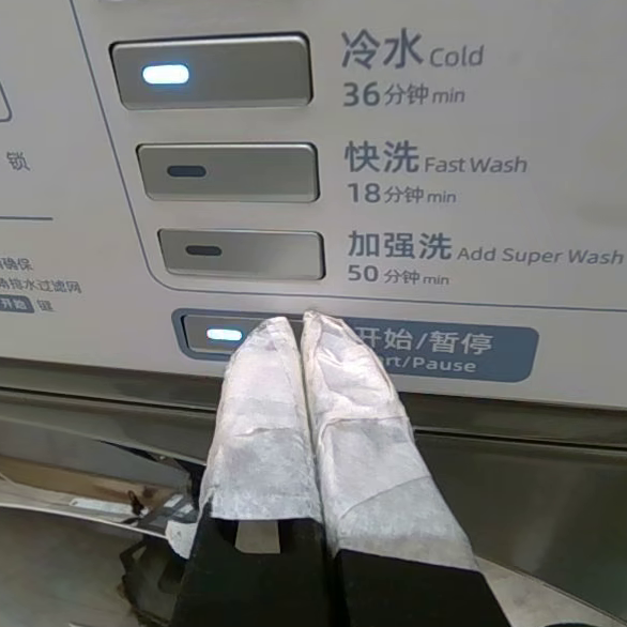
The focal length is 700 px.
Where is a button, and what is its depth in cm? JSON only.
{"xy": [224, 70], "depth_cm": 10.1}
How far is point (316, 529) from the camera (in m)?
0.08
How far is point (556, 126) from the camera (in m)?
0.10
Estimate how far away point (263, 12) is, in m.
0.09
